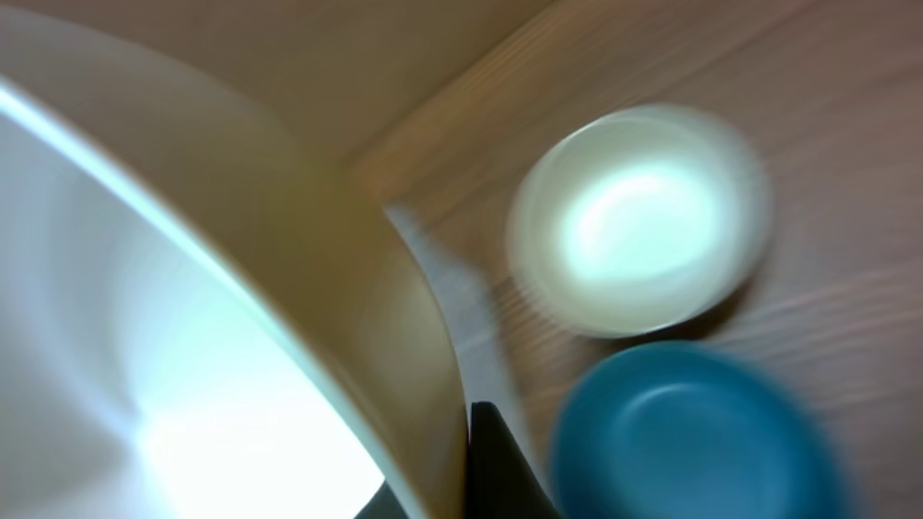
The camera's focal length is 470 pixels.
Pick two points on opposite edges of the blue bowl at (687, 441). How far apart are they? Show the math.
True span: about 16.3 cm
Edge pixels: (557, 430), (816, 430)
Span in pixels = 816 - 557 = 259 px
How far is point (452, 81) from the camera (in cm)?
55.9
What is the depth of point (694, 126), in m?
0.387
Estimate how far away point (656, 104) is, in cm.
41.0
